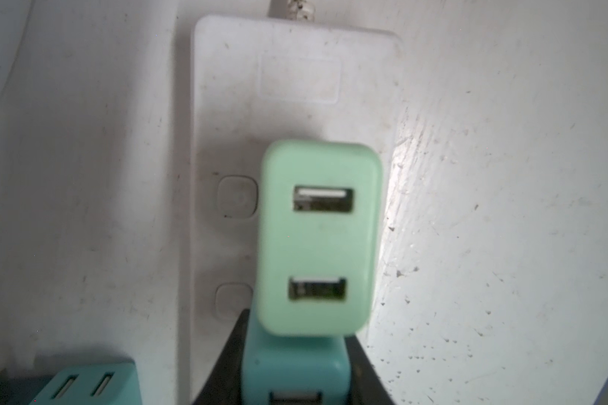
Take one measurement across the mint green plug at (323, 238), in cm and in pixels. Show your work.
Actual size ≈ 2.5 cm
Edges: (259, 236), (377, 241)
Apparent size = √((377 - 259)² + (241 - 236)²) = 118 px
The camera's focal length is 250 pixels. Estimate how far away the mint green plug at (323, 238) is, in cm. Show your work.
Distance from the camera = focal length · actual size / apparent size = 250 · 2.5 / 118 = 5.3 cm
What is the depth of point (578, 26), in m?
0.12
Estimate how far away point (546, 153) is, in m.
0.13
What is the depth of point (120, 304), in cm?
13.2
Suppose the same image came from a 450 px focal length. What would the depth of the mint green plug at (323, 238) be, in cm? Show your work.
Distance from the camera = focal length · actual size / apparent size = 450 · 2.5 / 118 = 9.5 cm
